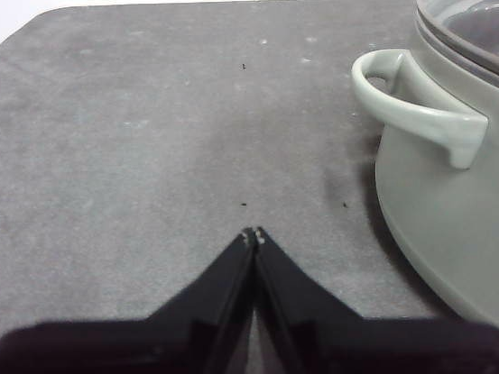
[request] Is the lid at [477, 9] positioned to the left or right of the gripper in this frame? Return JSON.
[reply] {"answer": "right"}
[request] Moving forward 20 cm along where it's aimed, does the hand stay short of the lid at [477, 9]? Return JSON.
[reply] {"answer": false}
